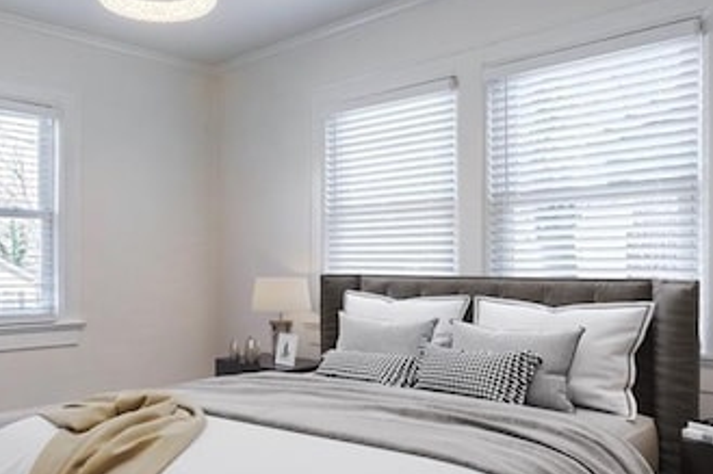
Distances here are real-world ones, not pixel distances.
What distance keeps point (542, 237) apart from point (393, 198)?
943mm

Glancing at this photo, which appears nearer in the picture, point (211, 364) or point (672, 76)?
point (672, 76)

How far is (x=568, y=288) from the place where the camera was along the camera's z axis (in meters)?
3.41

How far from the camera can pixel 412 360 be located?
3.20 metres

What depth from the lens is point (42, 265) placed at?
419 centimetres

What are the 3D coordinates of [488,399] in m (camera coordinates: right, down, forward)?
(0.50, 0.64, 2.79)

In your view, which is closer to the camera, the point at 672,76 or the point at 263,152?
the point at 672,76

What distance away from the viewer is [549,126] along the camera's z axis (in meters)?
3.76

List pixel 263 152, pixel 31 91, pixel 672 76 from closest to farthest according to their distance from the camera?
pixel 672 76, pixel 31 91, pixel 263 152

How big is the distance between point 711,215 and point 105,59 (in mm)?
3680

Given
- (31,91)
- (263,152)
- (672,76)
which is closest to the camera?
(672,76)

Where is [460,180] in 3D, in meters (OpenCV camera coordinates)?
(0.55, -0.31, 4.02)

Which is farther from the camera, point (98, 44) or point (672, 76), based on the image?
point (98, 44)

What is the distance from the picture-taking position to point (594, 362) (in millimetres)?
2986

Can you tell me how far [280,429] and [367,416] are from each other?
31cm

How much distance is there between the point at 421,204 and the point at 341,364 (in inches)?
51.4

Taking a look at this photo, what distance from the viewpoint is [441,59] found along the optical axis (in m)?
4.10

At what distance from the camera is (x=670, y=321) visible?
3.10 m

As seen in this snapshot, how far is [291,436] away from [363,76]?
284 cm

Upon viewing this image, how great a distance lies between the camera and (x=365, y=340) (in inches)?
135

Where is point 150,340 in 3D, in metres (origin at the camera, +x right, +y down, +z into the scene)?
(-1.51, 0.76, 4.80)

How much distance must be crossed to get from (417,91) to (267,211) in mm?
1410

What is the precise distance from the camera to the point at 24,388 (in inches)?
159
